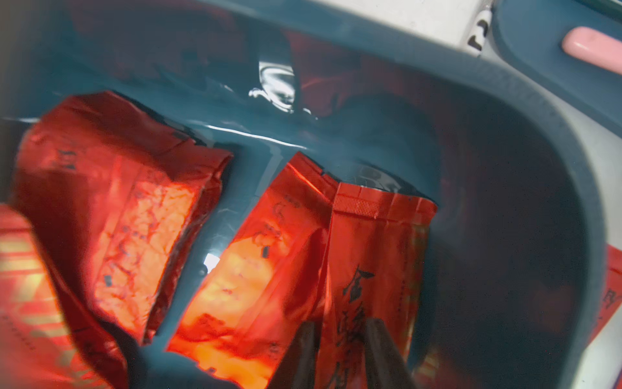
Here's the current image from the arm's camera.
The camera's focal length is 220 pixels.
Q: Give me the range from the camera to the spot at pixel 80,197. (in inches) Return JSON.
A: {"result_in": 3}
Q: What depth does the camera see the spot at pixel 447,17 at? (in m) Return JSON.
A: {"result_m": 0.16}
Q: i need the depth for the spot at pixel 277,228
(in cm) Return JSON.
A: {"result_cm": 9}
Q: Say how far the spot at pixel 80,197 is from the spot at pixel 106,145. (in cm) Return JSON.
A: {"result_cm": 2}
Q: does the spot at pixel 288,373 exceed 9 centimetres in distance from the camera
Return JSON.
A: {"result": false}
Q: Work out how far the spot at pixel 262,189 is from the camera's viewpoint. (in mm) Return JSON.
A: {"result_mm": 120}
